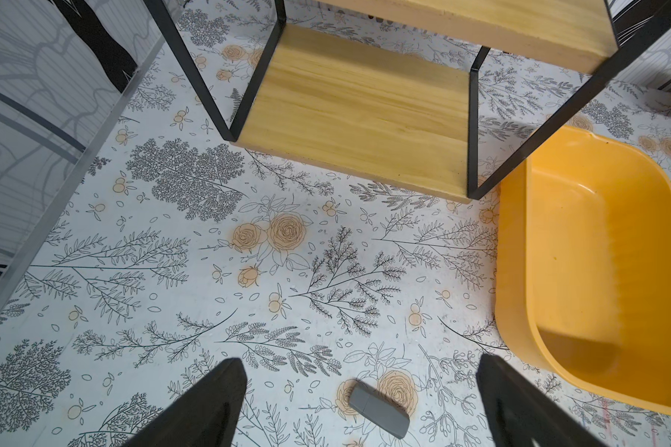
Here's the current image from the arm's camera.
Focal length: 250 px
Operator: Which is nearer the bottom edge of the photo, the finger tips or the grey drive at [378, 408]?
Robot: the grey drive at [378, 408]
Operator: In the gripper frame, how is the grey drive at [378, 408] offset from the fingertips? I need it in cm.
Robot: 1.9 cm right, 14.0 cm down and 6.3 cm forward
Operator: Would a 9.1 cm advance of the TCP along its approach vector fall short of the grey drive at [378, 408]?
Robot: nope
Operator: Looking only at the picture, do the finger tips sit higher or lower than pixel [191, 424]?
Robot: higher
